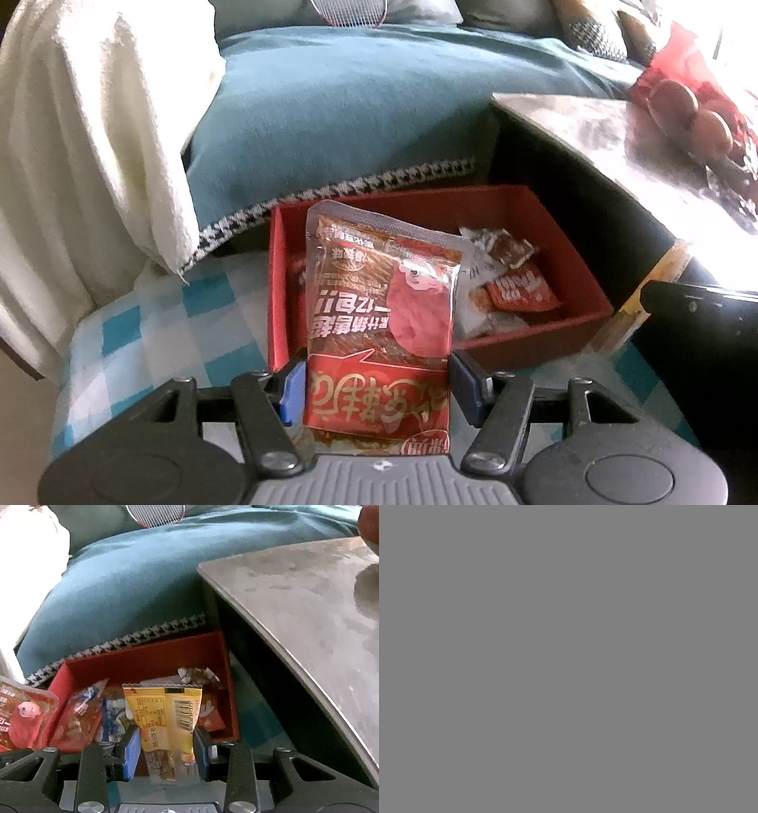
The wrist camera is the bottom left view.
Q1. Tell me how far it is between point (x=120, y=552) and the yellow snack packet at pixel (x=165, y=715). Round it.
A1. 23 inches.

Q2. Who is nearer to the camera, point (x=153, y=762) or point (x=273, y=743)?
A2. Point (x=153, y=762).

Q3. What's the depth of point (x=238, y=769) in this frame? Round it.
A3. 3 inches.

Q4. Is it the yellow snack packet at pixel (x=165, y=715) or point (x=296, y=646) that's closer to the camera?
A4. The yellow snack packet at pixel (x=165, y=715).

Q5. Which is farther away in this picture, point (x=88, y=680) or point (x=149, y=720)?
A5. Point (x=88, y=680).

